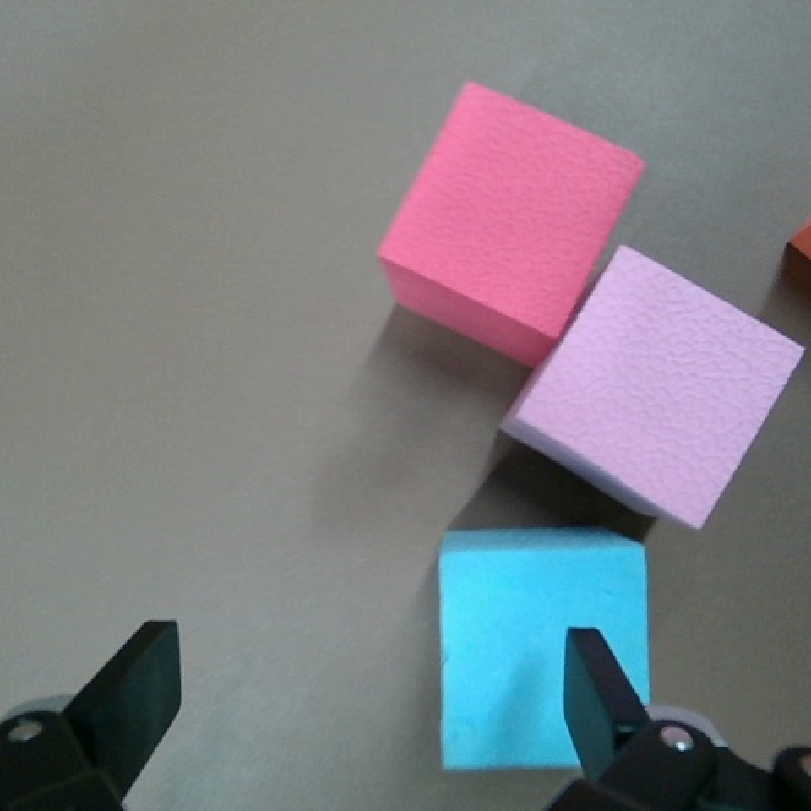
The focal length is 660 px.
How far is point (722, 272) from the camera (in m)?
0.25
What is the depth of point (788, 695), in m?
0.23
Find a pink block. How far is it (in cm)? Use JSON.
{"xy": [494, 244], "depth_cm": 19.4}
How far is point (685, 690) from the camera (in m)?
0.24
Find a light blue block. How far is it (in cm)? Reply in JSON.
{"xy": [516, 587], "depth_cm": 18.8}
